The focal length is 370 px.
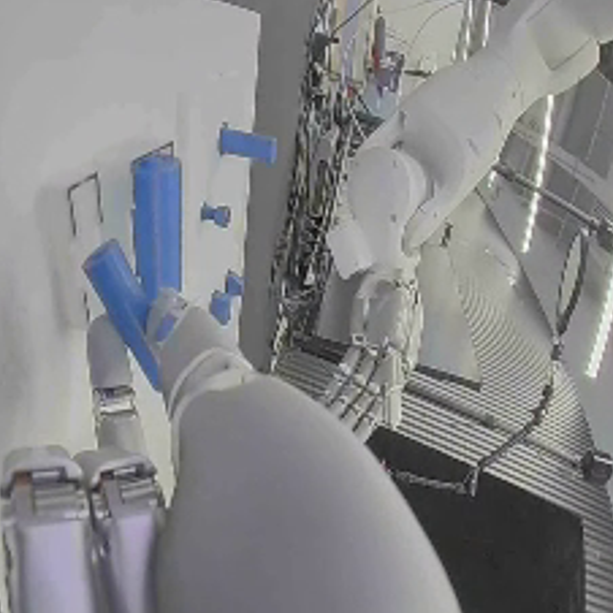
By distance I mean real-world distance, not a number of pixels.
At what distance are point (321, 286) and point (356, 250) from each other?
49.8 centimetres

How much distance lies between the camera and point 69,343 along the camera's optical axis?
5.89 inches

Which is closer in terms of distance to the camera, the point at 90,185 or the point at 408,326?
the point at 90,185

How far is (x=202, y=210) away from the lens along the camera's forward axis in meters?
0.273

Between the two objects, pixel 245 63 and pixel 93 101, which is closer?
pixel 93 101

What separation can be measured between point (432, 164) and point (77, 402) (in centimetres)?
38.8

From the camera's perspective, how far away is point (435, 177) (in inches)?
15.73

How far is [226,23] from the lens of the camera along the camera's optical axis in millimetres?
264

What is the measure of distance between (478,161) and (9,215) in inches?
16.26

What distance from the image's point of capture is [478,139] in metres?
0.372

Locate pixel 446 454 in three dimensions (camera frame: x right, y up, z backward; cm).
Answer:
(44.0, -33.8, -106.1)

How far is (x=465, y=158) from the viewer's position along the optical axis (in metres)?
0.375

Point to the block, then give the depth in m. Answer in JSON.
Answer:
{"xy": [155, 204], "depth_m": 0.166}

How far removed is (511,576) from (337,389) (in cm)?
107.3

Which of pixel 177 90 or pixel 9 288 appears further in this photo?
pixel 177 90

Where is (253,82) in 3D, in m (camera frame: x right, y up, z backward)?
(-0.044, 0.180, -0.348)

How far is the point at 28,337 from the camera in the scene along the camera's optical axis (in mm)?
121

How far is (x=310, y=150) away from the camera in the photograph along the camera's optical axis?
0.716 metres
